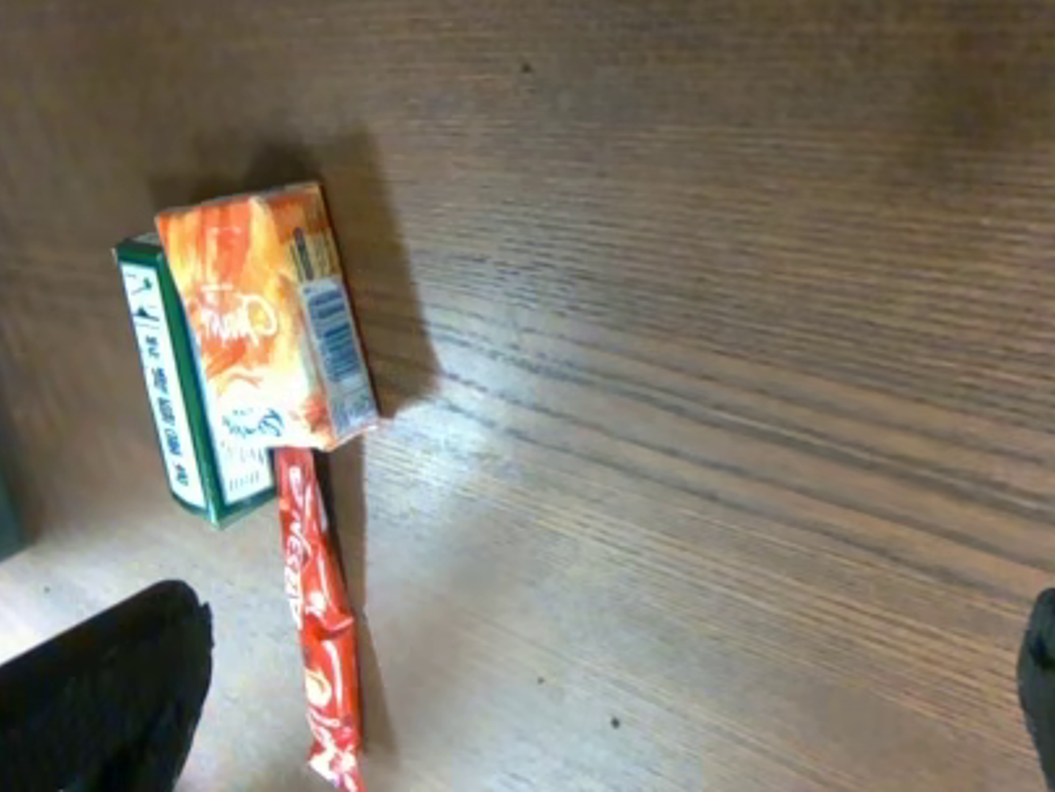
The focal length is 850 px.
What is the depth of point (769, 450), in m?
0.184
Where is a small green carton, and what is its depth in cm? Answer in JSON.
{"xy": [220, 479], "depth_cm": 28.2}
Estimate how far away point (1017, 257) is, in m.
0.143
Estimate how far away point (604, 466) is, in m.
0.213
